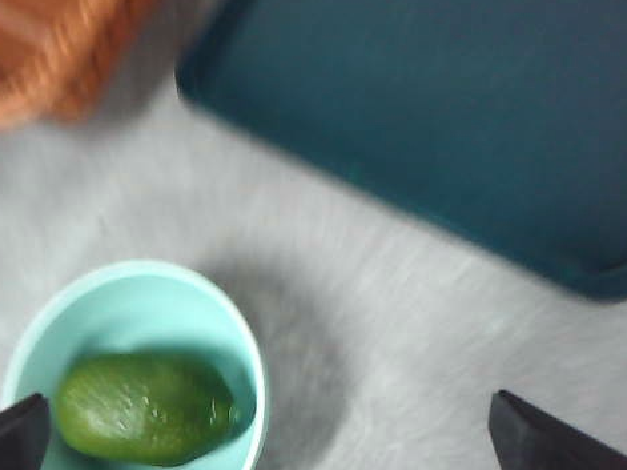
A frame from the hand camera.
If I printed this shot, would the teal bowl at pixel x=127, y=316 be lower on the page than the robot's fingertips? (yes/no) no
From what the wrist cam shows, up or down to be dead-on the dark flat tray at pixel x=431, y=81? up
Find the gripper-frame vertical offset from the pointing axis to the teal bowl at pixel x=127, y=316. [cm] 5.5 cm down
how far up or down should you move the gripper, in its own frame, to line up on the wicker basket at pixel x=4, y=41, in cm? 6.7 cm up
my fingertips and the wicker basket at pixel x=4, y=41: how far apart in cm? approximately 36.2 cm
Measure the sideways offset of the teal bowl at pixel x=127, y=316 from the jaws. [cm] 6.9 cm left
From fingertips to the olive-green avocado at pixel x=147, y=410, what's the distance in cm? approximately 13.9 cm
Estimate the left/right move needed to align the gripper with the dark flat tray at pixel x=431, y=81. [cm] 8.1 cm right
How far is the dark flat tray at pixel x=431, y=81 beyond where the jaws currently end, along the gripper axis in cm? approximately 20.9 cm
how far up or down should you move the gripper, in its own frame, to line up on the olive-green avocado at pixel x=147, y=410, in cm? 7.3 cm down
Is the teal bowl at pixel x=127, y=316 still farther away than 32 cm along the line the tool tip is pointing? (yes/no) no
